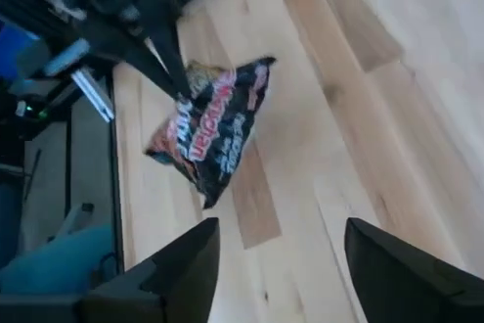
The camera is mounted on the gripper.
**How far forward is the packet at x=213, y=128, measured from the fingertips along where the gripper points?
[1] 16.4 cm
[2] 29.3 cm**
1

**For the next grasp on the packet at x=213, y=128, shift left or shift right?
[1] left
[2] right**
1

